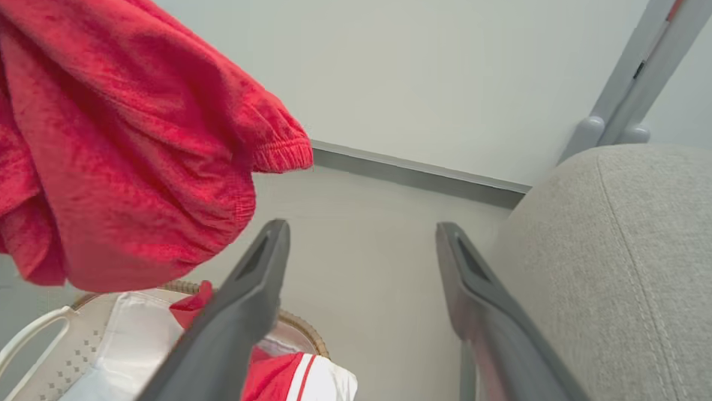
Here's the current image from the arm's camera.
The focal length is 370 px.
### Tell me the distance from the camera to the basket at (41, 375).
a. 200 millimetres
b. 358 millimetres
b.

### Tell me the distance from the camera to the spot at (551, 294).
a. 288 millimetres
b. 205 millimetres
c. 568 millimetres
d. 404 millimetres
a.

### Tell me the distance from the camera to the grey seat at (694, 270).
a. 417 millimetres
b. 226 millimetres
b.

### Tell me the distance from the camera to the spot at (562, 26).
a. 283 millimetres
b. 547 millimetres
b.

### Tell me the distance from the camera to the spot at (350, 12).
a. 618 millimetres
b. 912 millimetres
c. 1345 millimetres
a.

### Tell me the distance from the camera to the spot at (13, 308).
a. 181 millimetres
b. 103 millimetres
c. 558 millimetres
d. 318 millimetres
c.

